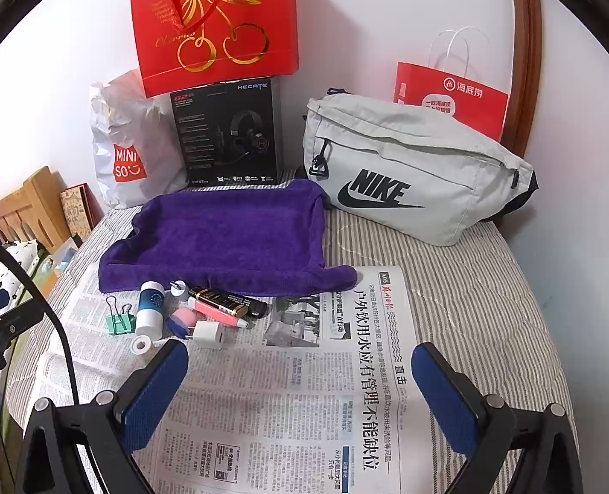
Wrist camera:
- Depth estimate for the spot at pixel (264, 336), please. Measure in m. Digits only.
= 0.29
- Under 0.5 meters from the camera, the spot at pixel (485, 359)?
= Yes
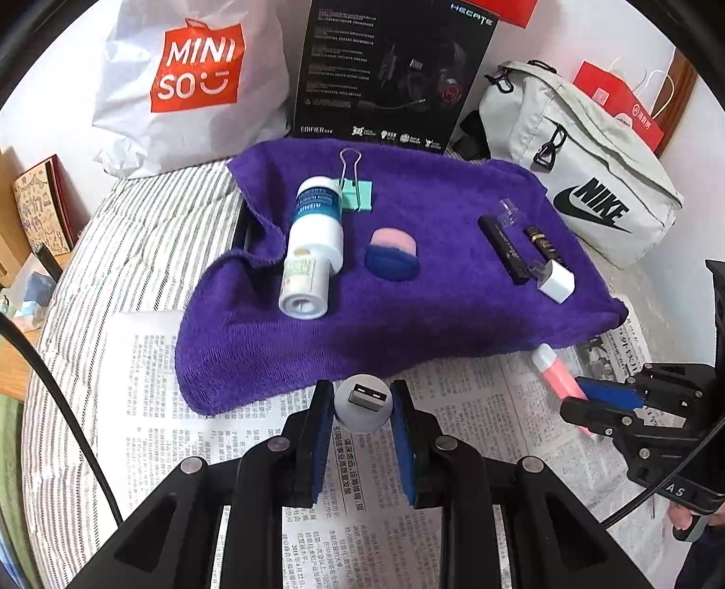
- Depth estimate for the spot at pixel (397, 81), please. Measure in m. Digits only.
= 0.27
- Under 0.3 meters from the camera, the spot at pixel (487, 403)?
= Yes
